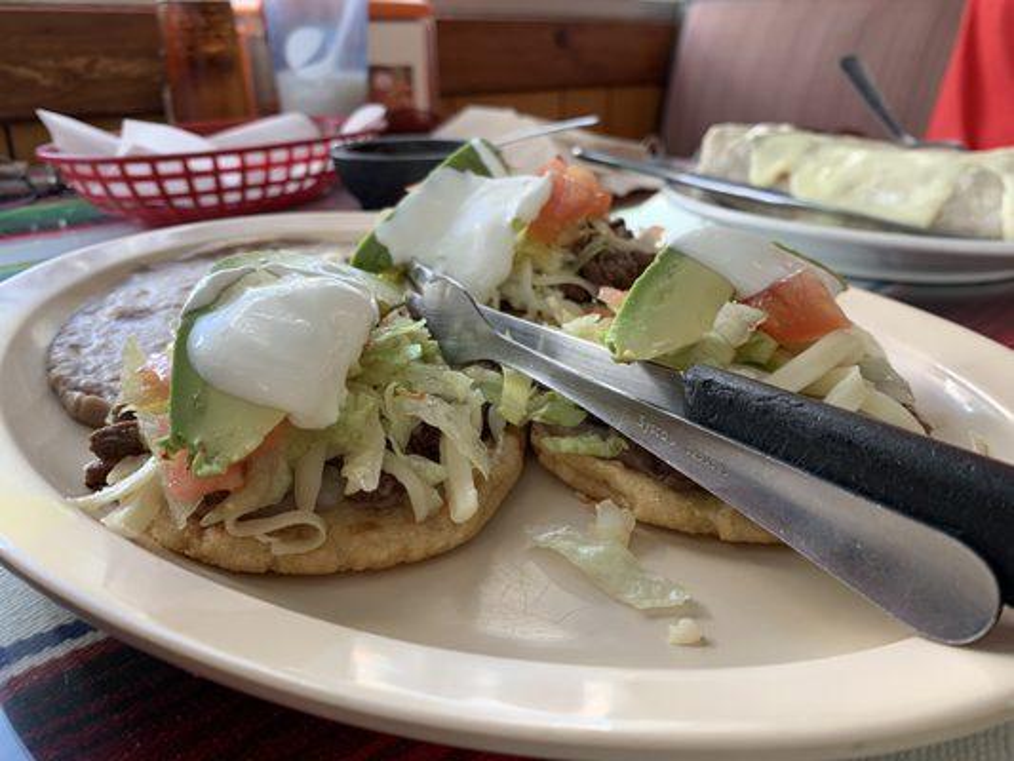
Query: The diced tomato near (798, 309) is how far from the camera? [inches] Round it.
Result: 17 in
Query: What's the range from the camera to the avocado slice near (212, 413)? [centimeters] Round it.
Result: 36 cm
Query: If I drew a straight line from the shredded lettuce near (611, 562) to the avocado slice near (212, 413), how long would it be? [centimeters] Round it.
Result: 12 cm
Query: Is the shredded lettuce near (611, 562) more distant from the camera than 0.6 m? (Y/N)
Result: N
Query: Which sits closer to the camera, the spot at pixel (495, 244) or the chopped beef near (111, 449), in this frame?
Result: The chopped beef near (111, 449)
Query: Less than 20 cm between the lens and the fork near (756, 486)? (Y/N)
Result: N
